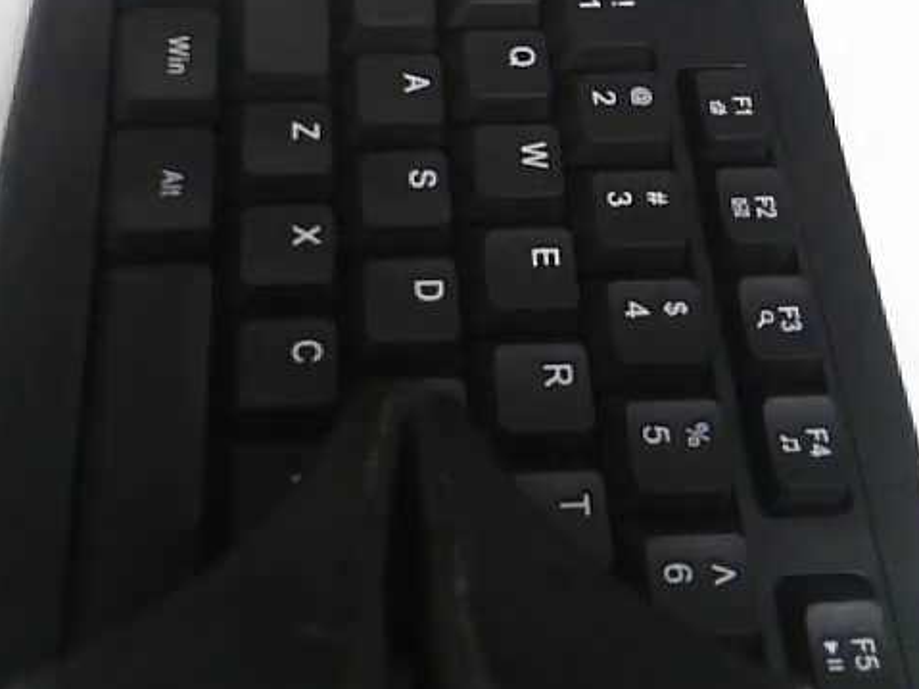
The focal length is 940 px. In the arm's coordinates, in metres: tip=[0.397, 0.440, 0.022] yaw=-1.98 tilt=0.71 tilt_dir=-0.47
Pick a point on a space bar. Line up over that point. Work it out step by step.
Space bar: pixel (144, 436)
Where the gripper would land: (395, 519)
Offset right in the picture ≈ -0.036 m
Offset up in the picture ≈ 0.010 m
Picture right, in the arm's axes = (cos(yaw), sin(yaw)) = (cos(-1.98), sin(-1.98)) = (-0.398, -0.917)
Picture up, in the arm's axes = (-sin(yaw), cos(yaw)) = (0.917, -0.398)
Move = offset right × picture right + offset up × picture up = -0.036 × (-0.398, -0.917) + 0.010 × (0.917, -0.398) = (0.023, 0.029) m
New position = tip + move = (0.397, 0.440) + (0.023, 0.029) = (0.420, 0.469) m
Distance to move = √(0.023² + 0.029²) = 0.037 m
Lined up before the move (within 0.02 m)? 0.037 ≥ 0.02, so no
